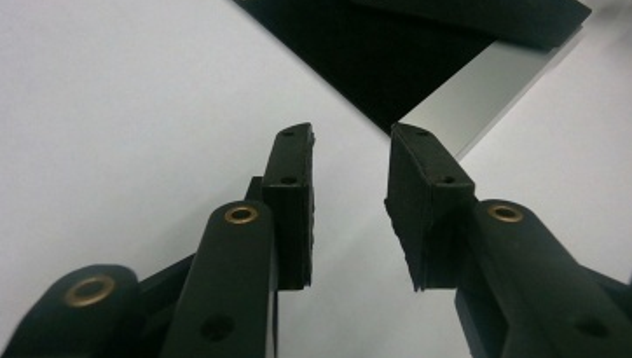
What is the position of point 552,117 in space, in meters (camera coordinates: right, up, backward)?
(0.125, 0.032, -0.195)

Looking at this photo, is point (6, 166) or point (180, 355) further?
point (6, 166)

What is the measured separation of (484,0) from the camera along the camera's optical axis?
0.227m

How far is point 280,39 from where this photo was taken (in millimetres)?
191

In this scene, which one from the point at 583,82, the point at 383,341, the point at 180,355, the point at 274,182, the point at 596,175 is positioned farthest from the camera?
the point at 583,82

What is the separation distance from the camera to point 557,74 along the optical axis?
0.213 meters

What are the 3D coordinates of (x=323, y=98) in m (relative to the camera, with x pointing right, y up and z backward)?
(0.004, 0.038, -0.178)

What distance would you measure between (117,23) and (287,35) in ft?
0.263

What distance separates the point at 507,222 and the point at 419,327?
7.6 centimetres

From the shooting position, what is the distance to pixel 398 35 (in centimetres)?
20.6

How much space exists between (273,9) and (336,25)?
0.034 m

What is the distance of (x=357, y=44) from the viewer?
19.8cm

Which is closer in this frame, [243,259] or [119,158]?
[243,259]

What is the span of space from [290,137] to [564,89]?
185 mm

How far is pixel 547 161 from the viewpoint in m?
0.180

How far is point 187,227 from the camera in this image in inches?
5.46

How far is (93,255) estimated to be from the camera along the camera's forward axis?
0.425ft

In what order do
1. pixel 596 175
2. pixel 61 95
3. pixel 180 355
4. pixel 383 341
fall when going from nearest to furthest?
pixel 180 355 < pixel 383 341 < pixel 61 95 < pixel 596 175

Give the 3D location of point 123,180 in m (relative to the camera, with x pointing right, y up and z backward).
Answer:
(-0.072, -0.001, -0.144)

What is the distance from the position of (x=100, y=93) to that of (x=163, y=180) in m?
0.051

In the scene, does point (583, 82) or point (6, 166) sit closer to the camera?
point (6, 166)

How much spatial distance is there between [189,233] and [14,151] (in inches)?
2.86

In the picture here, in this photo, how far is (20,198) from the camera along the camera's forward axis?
135 mm
